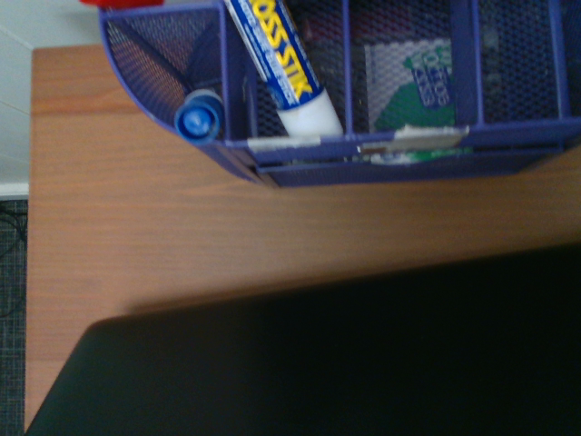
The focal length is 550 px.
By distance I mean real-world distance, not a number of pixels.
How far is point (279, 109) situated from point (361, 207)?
9.7 cm

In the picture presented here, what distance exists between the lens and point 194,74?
0.814 feet

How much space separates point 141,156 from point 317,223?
0.10 metres

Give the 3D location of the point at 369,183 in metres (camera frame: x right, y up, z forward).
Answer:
(0.041, 0.016, 0.289)

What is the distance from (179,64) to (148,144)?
0.254ft

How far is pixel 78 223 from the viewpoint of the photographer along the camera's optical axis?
0.996 ft

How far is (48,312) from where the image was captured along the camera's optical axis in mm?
301

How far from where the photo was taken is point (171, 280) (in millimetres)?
295

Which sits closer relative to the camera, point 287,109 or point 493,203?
point 287,109

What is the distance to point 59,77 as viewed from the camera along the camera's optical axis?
0.31m

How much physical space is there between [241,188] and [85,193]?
86 mm

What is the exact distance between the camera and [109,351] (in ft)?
0.85

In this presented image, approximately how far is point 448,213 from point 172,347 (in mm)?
151

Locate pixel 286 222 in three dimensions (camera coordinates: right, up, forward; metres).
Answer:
(-0.003, -0.005, 0.292)

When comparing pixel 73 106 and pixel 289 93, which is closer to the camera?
pixel 289 93

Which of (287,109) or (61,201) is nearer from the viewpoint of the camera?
(287,109)

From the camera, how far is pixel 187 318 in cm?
26.6

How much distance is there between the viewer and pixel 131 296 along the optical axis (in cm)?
29.7

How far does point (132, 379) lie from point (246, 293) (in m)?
0.07

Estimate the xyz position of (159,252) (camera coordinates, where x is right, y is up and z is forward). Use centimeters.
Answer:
(-7.1, -2.2, 29.8)

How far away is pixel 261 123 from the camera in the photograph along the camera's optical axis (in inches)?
9.06
